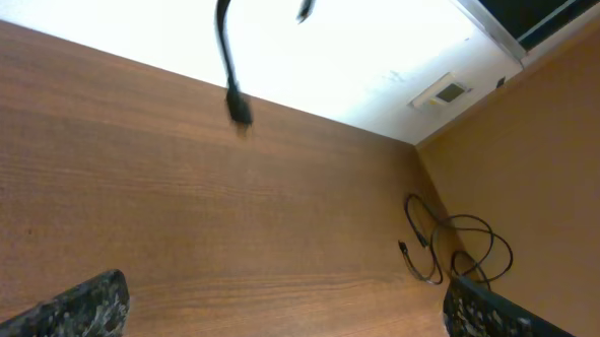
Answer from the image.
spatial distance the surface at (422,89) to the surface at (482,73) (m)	0.17
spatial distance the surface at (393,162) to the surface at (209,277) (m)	0.68
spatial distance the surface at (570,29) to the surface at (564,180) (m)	0.39
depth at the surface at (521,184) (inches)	35
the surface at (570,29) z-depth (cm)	86
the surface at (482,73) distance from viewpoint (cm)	87
